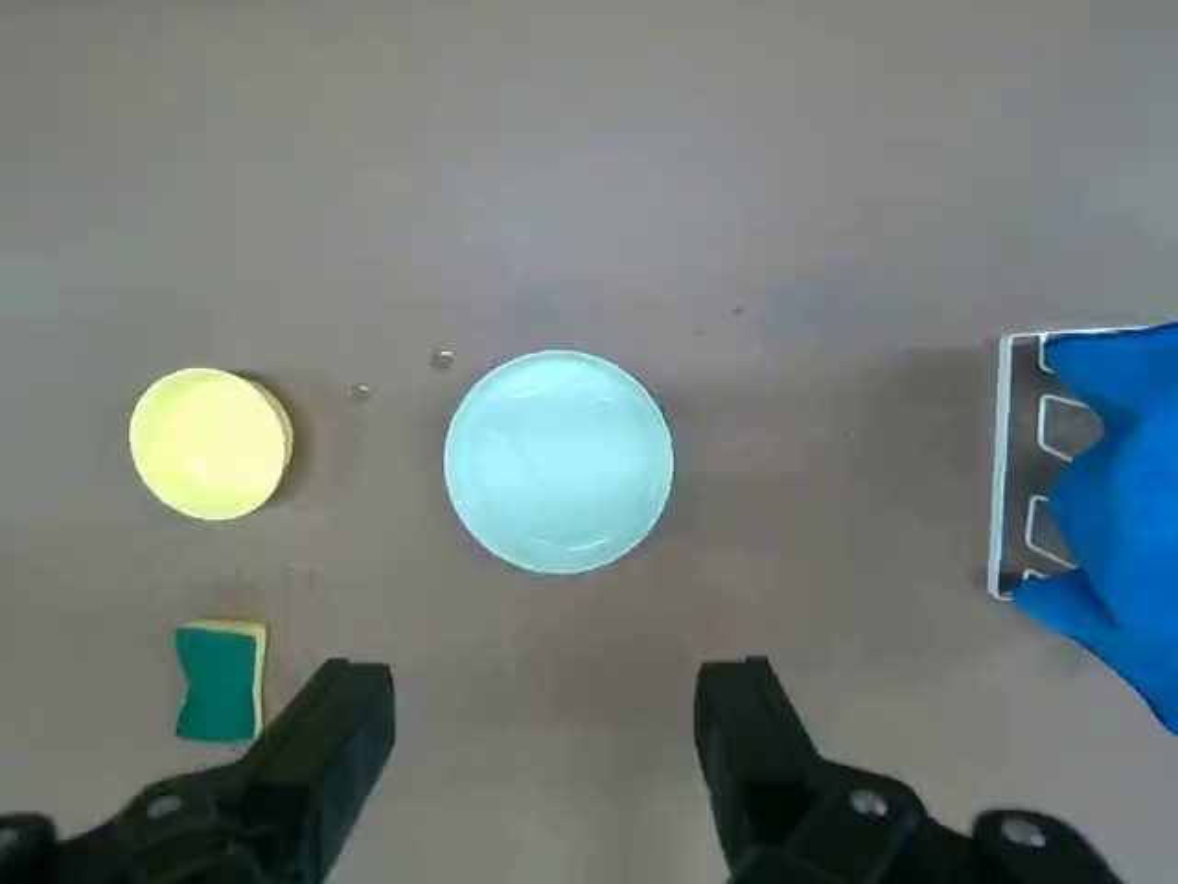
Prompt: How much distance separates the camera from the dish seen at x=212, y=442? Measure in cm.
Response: Looks like 58.3 cm.

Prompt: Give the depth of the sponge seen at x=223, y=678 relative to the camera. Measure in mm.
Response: Somewhere near 616 mm.

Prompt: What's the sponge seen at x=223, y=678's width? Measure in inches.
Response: That'd be about 2.6 in.

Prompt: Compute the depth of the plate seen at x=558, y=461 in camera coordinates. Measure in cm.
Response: 59.1 cm.

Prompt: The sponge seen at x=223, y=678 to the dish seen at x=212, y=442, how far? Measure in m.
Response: Somewhere around 0.208 m.

